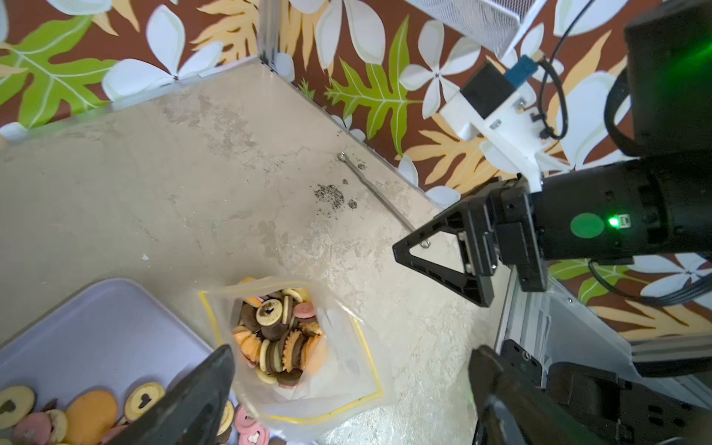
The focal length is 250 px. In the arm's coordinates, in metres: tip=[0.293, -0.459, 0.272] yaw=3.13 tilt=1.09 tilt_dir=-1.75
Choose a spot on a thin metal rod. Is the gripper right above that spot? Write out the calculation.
Thin metal rod: at (342, 156)
Spot straight below the gripper: (290, 387)
Gap right in the image ≈ 0.053 m
Gap up in the image ≈ 0.375 m
Image right, in the arm's axes = (cos(yaw), sin(yaw)) = (cos(3.13), sin(3.13)) = (-1.000, 0.012)
Image up, in the arm's axes = (-sin(yaw), cos(yaw)) = (-0.012, -1.000)
Move = gap right * image right + gap up * image up = 0.053 * (-1.000, 0.012) + 0.375 * (-0.012, -1.000) = (-0.057, -0.374) m
Target = tip + move = (0.293, -0.459) + (-0.057, -0.374) = (0.236, -0.833) m
Length of the move = sqrt((-0.057)^2 + (-0.374)^2) = 0.378 m
Lined up (within 0.02 m)? 0.378 >= 0.02, so no
